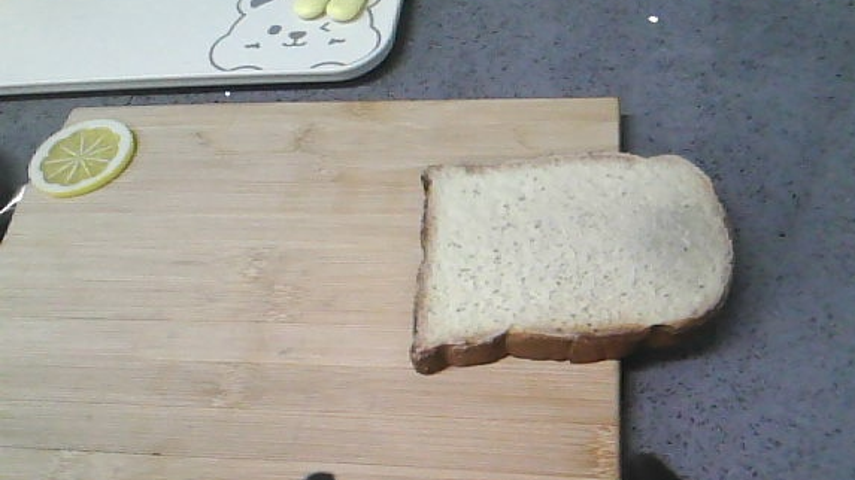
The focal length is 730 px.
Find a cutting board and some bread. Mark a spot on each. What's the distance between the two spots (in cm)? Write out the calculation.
Cutting board: at (206, 312), depth ≈ 35.0 cm
Bread: at (588, 257), depth ≈ 32.1 cm
Difference across the image ≈ 17.9 cm
Depth difference = 35.0 − 32.1 = 2.9 cm
Straight-line distance = √(difference across the image² + depth difference²) = √(17.9² + 2.9²) = 18.1 cm
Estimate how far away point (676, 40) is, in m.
0.448
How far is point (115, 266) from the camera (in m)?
0.372
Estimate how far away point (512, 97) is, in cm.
43.6
